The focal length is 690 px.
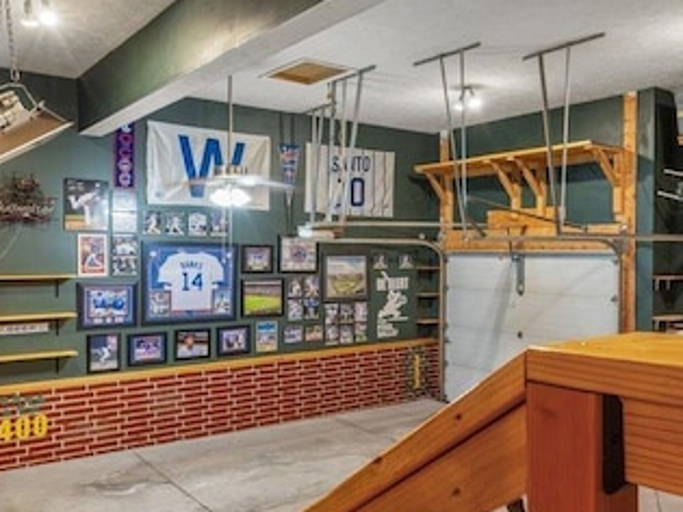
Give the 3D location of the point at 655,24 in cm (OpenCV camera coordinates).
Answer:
(193, -140, 417)

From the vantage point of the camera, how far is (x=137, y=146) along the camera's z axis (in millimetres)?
6226

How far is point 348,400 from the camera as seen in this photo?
7.45m

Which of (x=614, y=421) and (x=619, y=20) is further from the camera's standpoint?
(x=619, y=20)

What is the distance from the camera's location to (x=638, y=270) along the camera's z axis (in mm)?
5881

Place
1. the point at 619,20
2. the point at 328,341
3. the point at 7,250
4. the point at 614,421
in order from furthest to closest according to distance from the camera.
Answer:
the point at 328,341
the point at 7,250
the point at 619,20
the point at 614,421

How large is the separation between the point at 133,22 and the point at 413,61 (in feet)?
6.28

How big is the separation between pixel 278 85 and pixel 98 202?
1.82 meters

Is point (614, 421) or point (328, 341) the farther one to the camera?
point (328, 341)

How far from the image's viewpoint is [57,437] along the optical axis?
18.9ft

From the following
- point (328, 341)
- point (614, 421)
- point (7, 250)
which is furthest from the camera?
point (328, 341)

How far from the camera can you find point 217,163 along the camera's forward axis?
664cm

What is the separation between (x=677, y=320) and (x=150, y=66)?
463 cm

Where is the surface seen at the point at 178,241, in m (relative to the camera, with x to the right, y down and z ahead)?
(-1.47, -0.11, 6.41)

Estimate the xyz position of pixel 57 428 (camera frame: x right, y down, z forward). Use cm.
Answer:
(-233, 143, 575)

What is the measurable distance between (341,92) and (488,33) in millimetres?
2047

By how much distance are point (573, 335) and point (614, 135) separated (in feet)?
6.04

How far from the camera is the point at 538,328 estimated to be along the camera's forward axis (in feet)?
22.2

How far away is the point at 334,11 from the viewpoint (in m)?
3.03

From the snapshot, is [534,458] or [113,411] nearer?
[534,458]

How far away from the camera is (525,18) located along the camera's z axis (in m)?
4.13

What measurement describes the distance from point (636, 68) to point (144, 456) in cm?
504

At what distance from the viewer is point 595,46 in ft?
15.2
